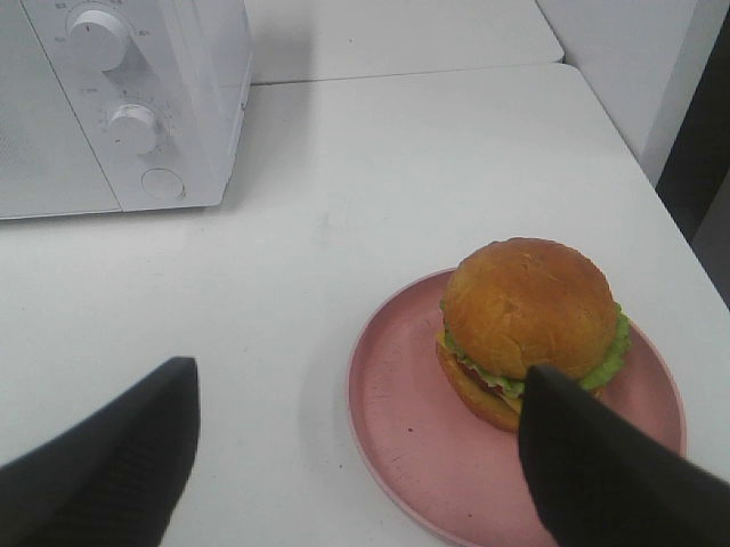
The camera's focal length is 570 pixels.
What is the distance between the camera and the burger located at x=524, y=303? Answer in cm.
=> approximately 32.3 centimetres
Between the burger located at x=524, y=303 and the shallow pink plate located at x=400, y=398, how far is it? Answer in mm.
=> approximately 117 millimetres
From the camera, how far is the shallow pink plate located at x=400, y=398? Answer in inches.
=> approximately 15.4 inches
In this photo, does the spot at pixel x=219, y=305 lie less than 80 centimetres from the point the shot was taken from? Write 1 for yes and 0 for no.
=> 1
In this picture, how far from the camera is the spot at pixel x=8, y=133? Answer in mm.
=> approximately 455 millimetres
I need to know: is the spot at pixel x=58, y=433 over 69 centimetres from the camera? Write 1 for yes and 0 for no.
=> 0
